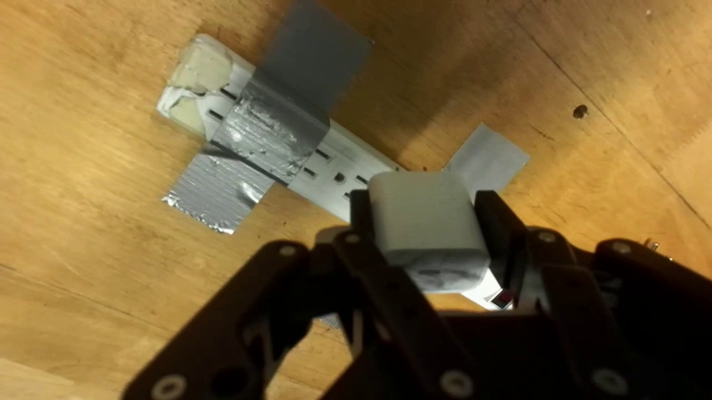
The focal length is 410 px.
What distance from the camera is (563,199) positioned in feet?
0.97

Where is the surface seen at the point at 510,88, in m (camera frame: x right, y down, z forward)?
(0.095, -0.071, 0.254)

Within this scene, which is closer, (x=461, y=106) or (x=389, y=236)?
(x=389, y=236)

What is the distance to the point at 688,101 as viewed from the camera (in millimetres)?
275

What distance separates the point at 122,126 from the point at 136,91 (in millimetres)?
22

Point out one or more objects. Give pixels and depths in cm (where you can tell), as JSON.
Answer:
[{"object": "power strip", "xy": [347, 155], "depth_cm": 22.9}, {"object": "red switch", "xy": [504, 299]}]

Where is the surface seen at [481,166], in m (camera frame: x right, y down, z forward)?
(0.083, -0.024, 0.276)

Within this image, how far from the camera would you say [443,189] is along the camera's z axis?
0.16 m

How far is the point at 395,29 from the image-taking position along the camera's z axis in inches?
9.03

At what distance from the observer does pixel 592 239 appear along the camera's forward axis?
31.8 centimetres

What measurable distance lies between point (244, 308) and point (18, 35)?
8.40 inches

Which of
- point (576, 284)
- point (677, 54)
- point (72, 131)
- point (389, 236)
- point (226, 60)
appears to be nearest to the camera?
point (576, 284)

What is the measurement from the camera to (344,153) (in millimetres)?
229

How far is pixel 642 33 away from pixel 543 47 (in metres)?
0.06

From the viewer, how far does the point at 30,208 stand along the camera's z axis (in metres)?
0.25

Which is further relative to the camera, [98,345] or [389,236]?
[98,345]

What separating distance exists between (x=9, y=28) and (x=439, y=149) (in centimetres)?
24.1

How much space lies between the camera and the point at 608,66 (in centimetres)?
25.6
